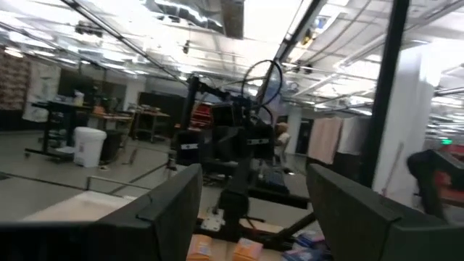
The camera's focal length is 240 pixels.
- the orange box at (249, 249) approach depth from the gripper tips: 24 centimetres
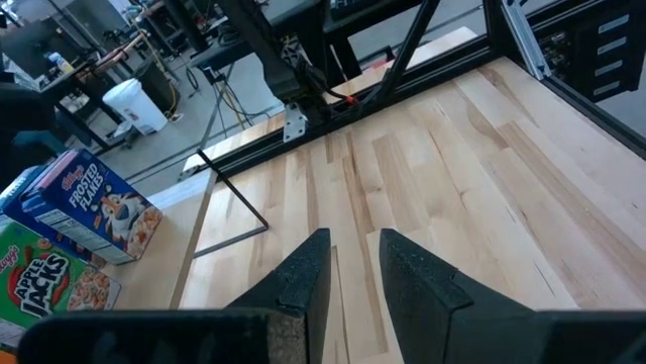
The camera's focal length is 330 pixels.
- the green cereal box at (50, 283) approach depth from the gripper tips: 15 centimetres
